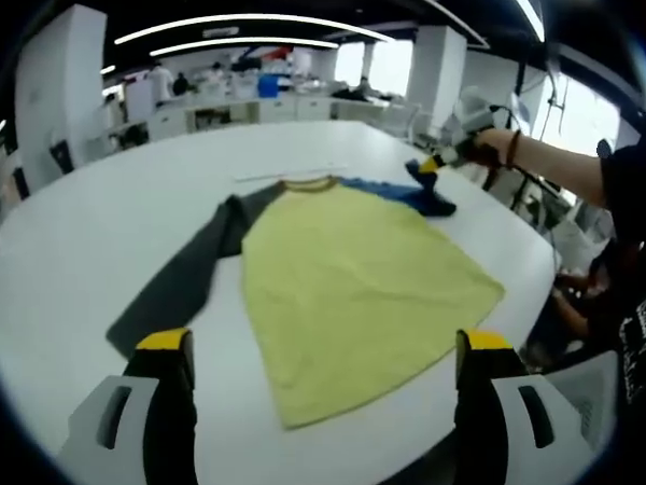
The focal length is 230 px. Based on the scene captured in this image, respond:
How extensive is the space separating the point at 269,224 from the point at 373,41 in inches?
249.73

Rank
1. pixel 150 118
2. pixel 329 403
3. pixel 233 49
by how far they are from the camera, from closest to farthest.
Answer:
pixel 329 403 < pixel 150 118 < pixel 233 49

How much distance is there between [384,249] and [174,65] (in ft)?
22.409

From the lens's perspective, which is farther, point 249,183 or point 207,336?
point 249,183

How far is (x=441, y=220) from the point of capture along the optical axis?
44.0 cm

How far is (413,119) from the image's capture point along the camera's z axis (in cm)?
227.1

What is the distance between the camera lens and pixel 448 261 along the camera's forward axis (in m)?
0.342

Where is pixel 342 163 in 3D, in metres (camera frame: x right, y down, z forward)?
(0.056, -0.220, 0.611)

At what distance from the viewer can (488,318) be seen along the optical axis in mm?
256

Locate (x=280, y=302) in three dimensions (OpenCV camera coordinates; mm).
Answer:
(-50, 70, 260)

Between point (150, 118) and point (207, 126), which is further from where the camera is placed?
point (207, 126)

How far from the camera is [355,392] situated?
18.6cm

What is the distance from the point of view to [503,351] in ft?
0.215

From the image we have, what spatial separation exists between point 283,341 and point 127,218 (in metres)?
0.421

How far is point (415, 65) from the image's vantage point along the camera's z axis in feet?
10.698

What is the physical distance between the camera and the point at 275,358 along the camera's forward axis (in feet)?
0.684

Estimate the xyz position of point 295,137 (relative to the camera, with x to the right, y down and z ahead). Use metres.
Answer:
(-0.102, -0.388, 0.781)

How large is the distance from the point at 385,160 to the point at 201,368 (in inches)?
27.96

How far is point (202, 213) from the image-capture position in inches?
15.02

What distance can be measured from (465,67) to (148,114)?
534.6cm

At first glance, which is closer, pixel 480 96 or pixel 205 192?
pixel 480 96

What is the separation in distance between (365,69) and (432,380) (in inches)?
252.18

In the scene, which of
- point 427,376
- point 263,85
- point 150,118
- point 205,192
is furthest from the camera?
point 263,85
